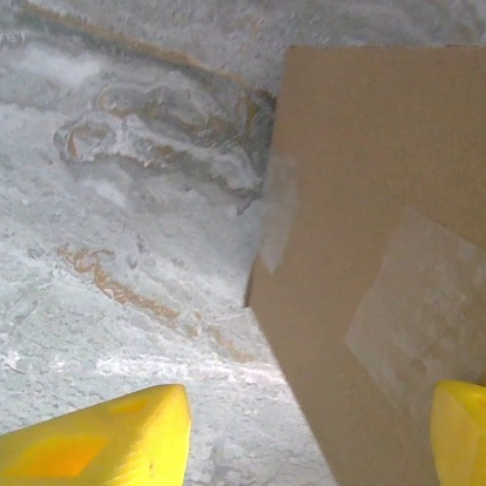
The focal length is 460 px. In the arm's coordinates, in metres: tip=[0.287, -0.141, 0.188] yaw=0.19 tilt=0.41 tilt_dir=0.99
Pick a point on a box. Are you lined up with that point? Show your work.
Box: at (467, 225)
Going straight down, the gripper lands at: (219, 249)
Gap right in the image ≈ 0.033 m
Gap up in the image ≈ 0.035 m
Image right, in the arm's axes = (cos(yaw), sin(yaw)) = (cos(0.19), sin(0.19)) = (0.982, 0.189)
Image up, in the arm's axes = (-sin(yaw), cos(yaw)) = (-0.189, 0.982)
Move = gap right × image right + gap up × image up = 0.033 × (0.982, 0.189) + 0.035 × (-0.189, 0.982) = (0.026, 0.041) m
Goal = tip + move = (0.287, -0.141) + (0.026, 0.041) = (0.313, -0.100) m
Distance to move = √(0.026² + 0.041²) = 0.049 m
Lined up (within 0.02 m)? 0.049 ≥ 0.02, so no
